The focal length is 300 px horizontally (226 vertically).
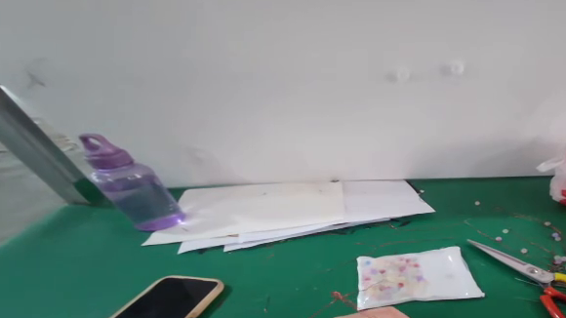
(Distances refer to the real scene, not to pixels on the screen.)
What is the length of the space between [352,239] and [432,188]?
0.747 ft

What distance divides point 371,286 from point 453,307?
3.89 inches

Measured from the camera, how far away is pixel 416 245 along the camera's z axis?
36.7 centimetres

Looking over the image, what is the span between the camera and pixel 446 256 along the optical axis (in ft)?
1.072

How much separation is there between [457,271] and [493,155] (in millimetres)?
346

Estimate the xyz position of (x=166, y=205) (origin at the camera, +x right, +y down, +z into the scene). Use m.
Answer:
(-0.168, 0.100, 0.570)

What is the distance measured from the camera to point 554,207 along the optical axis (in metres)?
0.388

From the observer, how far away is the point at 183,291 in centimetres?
37.9

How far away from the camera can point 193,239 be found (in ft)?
1.690

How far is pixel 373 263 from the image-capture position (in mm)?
352

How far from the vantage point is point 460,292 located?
0.263 m

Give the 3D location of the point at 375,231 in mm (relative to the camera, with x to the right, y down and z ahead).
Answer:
(127, 135, 429)

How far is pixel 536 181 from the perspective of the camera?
488 mm

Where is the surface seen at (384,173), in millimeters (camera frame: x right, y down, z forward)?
(193, 28, 602)

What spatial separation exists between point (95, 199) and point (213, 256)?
1.153 ft

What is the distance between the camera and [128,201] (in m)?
0.563

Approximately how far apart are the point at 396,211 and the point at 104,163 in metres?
0.403
